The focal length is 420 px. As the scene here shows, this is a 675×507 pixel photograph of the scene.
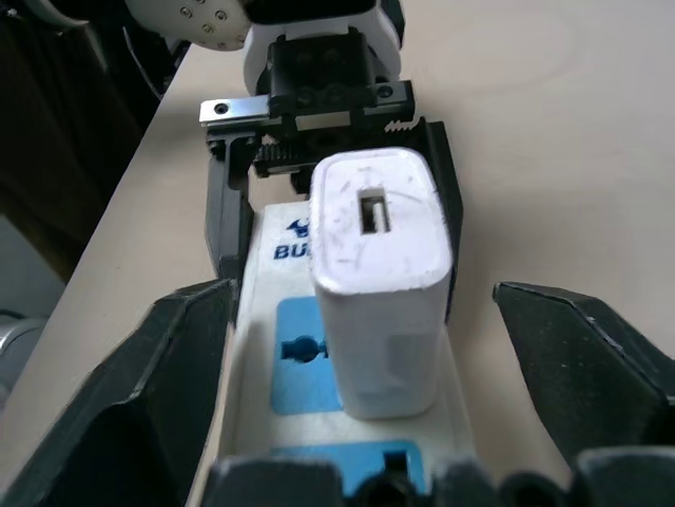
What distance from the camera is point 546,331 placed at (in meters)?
0.081

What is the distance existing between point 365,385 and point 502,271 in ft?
0.316

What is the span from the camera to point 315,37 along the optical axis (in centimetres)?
14.9

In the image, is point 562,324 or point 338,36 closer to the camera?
point 562,324

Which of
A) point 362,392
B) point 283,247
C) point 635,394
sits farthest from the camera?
point 283,247

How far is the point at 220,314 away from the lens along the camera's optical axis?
0.309 feet

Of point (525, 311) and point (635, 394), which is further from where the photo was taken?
point (525, 311)

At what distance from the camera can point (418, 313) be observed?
0.075 meters

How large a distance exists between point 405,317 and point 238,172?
4.00 inches

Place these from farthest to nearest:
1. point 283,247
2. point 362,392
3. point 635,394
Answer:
point 283,247 > point 362,392 > point 635,394

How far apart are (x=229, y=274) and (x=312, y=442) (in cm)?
6.0

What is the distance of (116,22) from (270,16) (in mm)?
132

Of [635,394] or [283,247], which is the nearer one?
[635,394]

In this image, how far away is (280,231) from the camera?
138mm

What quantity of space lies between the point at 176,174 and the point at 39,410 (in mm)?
131

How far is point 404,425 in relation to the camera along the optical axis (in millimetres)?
87

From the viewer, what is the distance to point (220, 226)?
13.9 centimetres

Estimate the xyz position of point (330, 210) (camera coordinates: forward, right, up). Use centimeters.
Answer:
(8.4, 0.0, 0.8)

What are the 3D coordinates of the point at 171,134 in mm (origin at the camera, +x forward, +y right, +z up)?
(258, -100, 74)

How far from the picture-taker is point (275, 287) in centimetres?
12.2

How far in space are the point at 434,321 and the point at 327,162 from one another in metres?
0.042

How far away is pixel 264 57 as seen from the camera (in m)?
0.162

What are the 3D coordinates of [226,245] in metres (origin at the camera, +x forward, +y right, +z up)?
(0.134, -0.034, 0.002)
